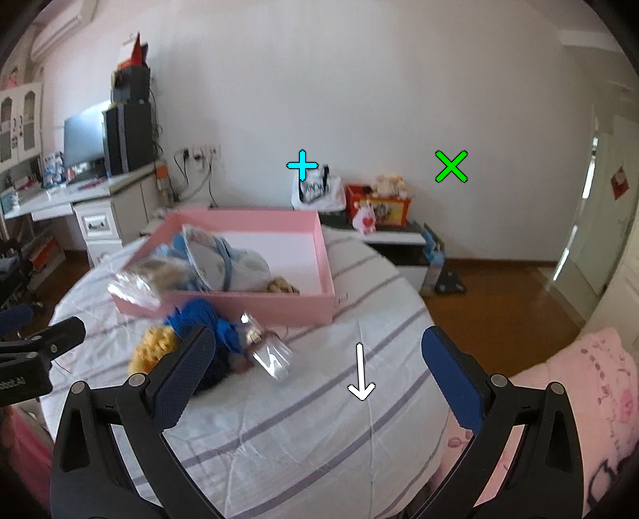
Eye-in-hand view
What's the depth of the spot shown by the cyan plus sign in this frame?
131.0cm
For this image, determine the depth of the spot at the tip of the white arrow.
19.6cm
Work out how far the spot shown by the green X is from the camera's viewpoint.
134.5cm
